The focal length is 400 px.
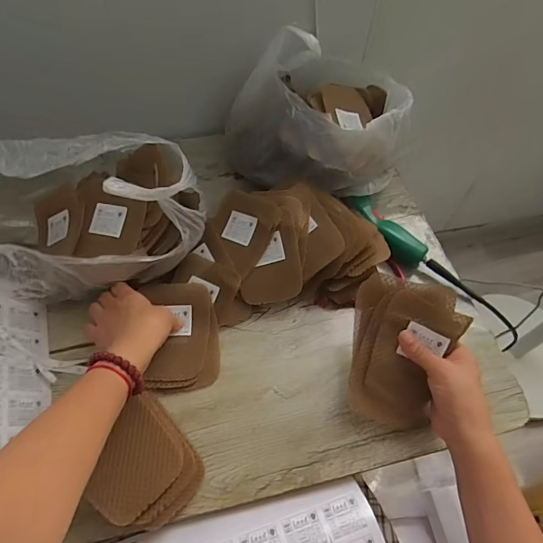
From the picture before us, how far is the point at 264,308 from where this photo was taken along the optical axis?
0.549 m

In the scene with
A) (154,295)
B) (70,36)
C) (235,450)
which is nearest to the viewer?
(235,450)

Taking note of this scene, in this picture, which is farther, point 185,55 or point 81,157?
point 185,55

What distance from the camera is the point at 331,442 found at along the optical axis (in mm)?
462

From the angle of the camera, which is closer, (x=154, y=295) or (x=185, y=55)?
(x=154, y=295)

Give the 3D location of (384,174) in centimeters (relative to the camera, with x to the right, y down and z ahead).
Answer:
(18.1, -15.6, 64.7)

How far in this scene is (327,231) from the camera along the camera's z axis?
54.0 cm

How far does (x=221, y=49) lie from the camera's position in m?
0.821

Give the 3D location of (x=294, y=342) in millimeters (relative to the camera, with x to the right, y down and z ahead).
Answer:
(30, 94, 533)

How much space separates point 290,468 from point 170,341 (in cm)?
21.1

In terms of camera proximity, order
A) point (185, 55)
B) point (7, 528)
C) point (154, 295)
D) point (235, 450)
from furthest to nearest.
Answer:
1. point (185, 55)
2. point (154, 295)
3. point (235, 450)
4. point (7, 528)

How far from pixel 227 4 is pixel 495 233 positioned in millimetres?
1151

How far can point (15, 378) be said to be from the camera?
0.455 m

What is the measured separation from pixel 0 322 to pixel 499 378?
2.061ft

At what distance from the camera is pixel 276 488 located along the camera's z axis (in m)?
0.434

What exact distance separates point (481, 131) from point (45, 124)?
5.582 ft

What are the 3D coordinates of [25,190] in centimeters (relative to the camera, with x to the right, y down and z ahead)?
(-36.9, -12.1, 60.3)

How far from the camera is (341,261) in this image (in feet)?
1.764

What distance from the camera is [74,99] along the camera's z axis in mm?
740

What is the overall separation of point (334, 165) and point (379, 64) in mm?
1675

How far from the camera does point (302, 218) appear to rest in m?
0.547

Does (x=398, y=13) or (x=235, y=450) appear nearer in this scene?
(x=235, y=450)

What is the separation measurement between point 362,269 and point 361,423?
0.649ft
